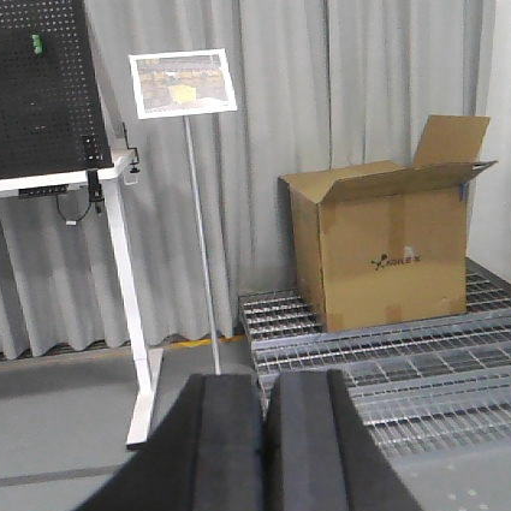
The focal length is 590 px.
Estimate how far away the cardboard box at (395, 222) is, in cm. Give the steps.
Physical size ≈ 62.1 cm
Edge pixels: (295, 237), (465, 212)
Size in the image = √((465 - 295)² + (237 - 212)²) = 172 px
Distance = focal length · physical size / size in the image = 590 · 62.1 / 172 = 213.0 cm
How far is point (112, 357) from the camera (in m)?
2.480
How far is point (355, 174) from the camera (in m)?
2.370
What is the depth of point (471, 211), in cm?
264.8
